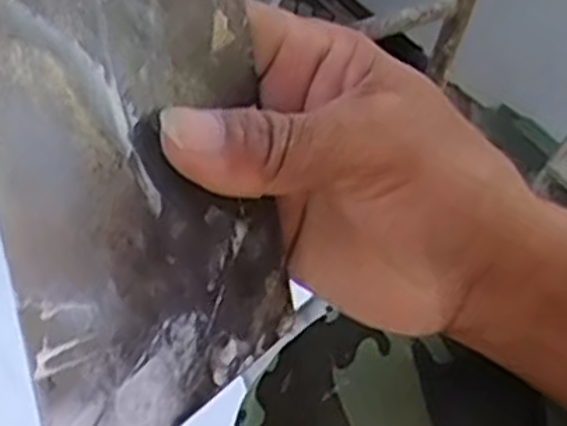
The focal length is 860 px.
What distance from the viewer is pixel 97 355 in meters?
0.225

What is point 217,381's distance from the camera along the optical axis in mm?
257

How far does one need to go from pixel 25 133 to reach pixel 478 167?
12.5cm

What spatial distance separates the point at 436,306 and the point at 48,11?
5.62 inches

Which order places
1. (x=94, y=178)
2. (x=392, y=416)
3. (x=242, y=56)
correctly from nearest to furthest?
(x=94, y=178) < (x=242, y=56) < (x=392, y=416)

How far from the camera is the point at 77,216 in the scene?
0.715 feet

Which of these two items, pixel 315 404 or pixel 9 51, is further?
pixel 315 404

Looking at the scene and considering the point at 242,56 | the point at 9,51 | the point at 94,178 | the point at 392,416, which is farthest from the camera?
the point at 392,416

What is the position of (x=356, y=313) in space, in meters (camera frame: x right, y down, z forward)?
(0.023, 0.032, 0.281)

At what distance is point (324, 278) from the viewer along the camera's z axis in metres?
0.282

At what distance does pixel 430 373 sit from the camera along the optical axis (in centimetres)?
30.9

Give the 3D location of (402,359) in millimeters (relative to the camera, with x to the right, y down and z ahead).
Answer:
(43, 52, 313)

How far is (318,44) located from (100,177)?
79 mm

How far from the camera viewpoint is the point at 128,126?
8.93 inches

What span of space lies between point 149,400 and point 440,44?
1538mm

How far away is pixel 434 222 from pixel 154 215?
7.7 centimetres

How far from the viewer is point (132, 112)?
22.8 cm

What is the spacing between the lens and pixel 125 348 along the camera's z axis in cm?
23.1

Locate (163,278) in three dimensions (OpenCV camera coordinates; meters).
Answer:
(-0.034, 0.018, 0.239)

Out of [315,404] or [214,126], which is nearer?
[214,126]

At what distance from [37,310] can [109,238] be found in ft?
0.089

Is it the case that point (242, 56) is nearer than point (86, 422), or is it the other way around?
point (86, 422)

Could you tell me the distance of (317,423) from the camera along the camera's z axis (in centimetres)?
31.3
